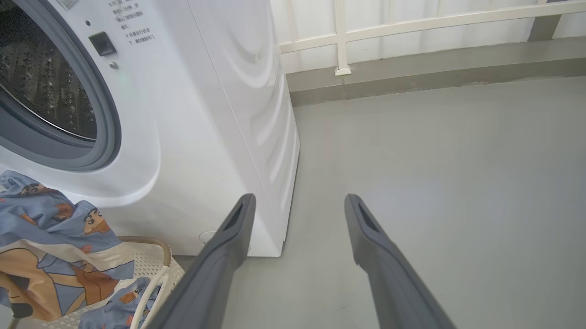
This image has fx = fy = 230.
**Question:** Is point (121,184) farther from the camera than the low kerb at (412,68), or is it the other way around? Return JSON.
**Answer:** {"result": "low kerb at (412,68)"}

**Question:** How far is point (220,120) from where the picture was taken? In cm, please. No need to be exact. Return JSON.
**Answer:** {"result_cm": 28}

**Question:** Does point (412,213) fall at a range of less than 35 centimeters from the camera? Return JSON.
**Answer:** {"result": false}

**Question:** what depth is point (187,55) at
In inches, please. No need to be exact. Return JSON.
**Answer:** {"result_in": 9}

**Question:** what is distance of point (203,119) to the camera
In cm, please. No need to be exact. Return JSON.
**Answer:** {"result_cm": 26}

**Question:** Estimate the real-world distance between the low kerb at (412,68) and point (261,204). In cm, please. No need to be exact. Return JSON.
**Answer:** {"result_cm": 88}

